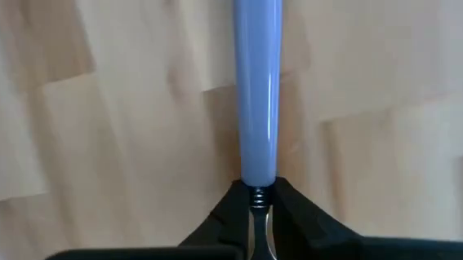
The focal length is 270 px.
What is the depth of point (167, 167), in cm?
10.9
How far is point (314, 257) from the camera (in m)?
0.054
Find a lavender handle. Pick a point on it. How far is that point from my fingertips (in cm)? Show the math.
Where the fingertips would meet: pixel (258, 192), depth ≈ 10.9 cm
Lavender handle: pixel (257, 12), depth ≈ 7.5 cm
Forward = object depth − fingertip depth = 7.5 − 10.9 = -3.4 cm
Right of the fingertips ≈ -0.4 cm
Down from the fingertips ≈ -5.7 cm
Total distance = √(forward² + right² + down²) = √((-3.4)² + (-0.4)² + (-5.7)²) = 6.6 cm
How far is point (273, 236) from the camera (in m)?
0.085
